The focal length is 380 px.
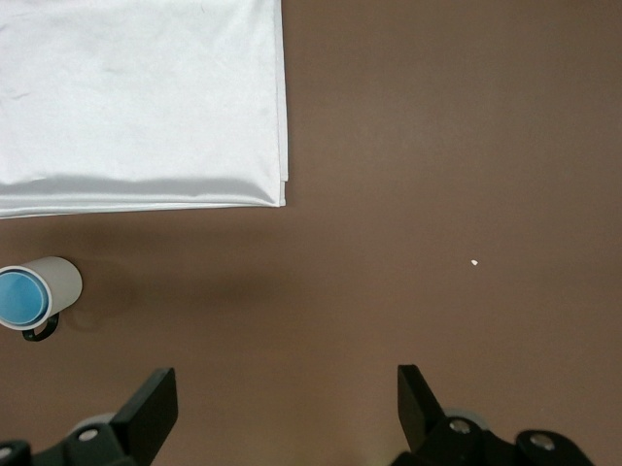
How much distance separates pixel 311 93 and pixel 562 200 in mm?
428

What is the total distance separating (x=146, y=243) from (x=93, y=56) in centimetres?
29.1

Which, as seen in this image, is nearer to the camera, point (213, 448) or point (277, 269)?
point (277, 269)

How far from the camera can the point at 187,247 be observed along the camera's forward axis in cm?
59.8

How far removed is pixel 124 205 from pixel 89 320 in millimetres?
204

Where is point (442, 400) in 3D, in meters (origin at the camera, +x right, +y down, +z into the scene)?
(0.218, 0.280, 0.630)

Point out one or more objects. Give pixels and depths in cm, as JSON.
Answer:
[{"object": "cup", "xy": [19, 296], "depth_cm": 50.5}, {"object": "mug", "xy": [60, 280], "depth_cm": 54.8}]

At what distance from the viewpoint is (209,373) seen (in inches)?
24.61

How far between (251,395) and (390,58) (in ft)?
1.911

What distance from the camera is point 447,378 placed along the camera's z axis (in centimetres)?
62.7

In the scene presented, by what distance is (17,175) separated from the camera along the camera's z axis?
57.8cm

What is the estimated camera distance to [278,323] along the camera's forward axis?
0.614 metres

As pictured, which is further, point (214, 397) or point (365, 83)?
point (214, 397)

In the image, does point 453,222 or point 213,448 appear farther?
point 213,448

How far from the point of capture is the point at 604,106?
1.863 ft

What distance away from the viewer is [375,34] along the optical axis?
555 mm

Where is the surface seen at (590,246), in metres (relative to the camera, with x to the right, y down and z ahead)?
(0.445, 0.019, 0.599)

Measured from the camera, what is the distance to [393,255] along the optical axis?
60.1cm
